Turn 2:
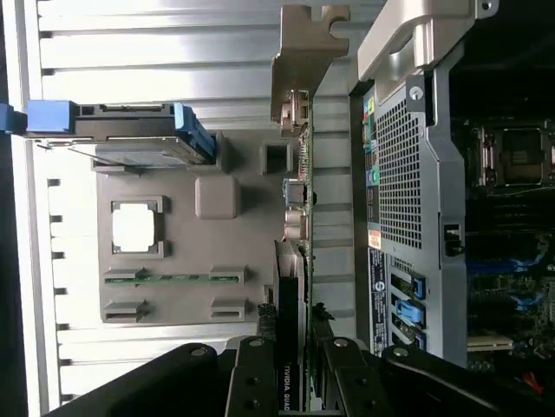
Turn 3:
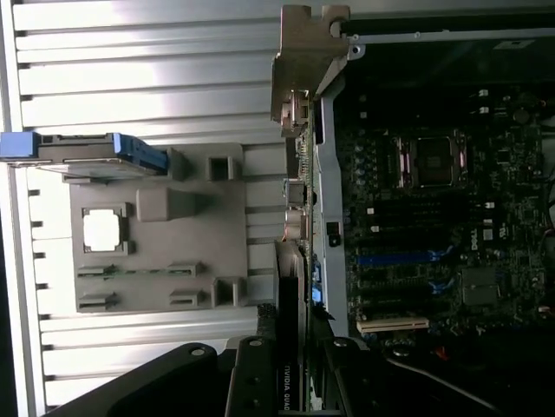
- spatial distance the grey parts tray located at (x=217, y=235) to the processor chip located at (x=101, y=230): 13.9 cm.
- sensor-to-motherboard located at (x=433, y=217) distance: 42.2 cm.
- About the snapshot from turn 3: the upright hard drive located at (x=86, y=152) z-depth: 27.7 cm.
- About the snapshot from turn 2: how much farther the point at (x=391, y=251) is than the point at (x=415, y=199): 5.0 cm.
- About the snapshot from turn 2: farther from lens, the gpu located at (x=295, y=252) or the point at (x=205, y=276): The point at (x=205, y=276).
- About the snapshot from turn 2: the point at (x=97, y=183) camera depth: 36.5 cm.
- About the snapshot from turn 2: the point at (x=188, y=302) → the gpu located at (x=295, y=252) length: 26.0 cm.
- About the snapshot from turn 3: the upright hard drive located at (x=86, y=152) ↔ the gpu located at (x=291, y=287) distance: 22.6 cm.
